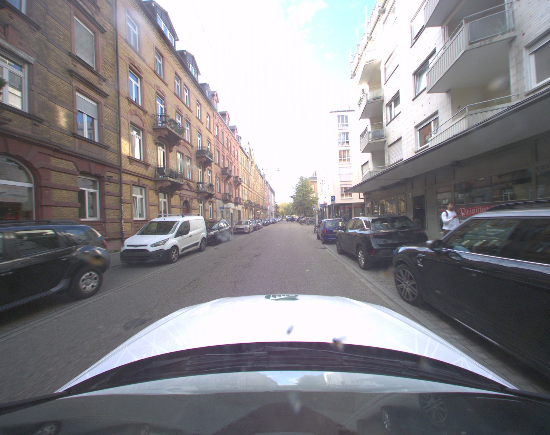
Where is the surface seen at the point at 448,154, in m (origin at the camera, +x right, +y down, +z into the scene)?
(6.50, -2.33, 7.88)

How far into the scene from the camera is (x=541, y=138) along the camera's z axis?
583cm

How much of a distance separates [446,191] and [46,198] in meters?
17.4

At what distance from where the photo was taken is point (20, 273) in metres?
3.50

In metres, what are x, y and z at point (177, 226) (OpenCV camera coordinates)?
(-4.10, 0.42, 8.37)

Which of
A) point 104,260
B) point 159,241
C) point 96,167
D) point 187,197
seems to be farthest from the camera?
point 187,197

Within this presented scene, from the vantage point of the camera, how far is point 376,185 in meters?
15.2

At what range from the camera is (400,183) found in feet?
41.4

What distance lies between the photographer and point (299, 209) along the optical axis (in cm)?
5414

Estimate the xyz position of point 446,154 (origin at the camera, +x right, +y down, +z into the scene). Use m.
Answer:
(6.43, -2.33, 7.90)

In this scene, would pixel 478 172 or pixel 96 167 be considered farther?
pixel 96 167

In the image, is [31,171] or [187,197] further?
[187,197]

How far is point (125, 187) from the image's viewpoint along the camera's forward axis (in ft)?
38.2

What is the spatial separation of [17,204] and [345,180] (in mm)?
32775

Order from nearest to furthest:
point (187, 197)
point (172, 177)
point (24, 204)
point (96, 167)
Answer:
point (24, 204) → point (96, 167) → point (172, 177) → point (187, 197)

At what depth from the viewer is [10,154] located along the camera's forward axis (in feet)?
22.1

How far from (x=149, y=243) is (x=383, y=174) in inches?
462

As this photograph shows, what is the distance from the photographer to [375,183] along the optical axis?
14.2m

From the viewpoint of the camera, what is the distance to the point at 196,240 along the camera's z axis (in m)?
9.78

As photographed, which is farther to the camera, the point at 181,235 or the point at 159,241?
the point at 181,235

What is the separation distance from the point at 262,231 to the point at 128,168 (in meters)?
16.0

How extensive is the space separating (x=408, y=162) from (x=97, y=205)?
48.8 feet

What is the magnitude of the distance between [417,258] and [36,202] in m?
11.9
